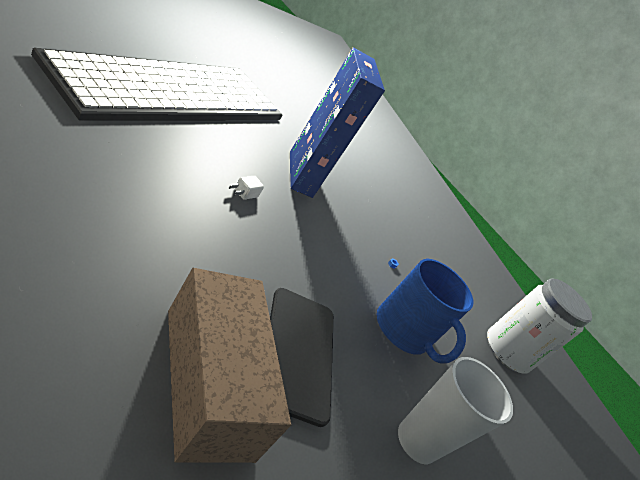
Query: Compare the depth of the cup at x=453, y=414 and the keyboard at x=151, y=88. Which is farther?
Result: The keyboard.
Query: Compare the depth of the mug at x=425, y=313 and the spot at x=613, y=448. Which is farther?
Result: The spot at x=613, y=448.
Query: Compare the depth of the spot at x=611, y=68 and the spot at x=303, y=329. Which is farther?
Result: The spot at x=611, y=68.
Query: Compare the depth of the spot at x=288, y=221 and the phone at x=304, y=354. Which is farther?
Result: The spot at x=288, y=221.
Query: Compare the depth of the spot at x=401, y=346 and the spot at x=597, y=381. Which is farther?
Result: The spot at x=597, y=381.
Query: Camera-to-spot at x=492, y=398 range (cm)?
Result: 53.1 cm.
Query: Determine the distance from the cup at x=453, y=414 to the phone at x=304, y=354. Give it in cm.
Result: 15.7 cm.
